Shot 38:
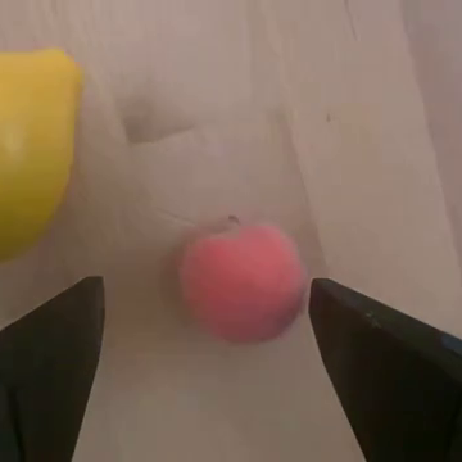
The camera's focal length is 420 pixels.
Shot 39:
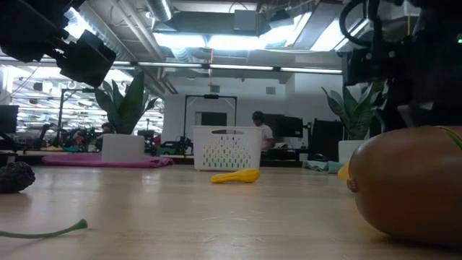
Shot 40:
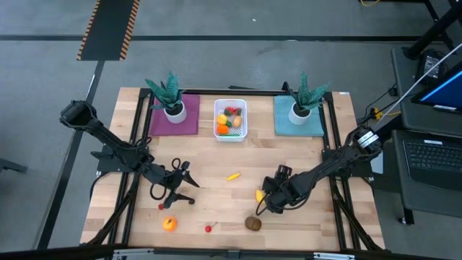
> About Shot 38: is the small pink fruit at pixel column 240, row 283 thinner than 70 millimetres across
yes
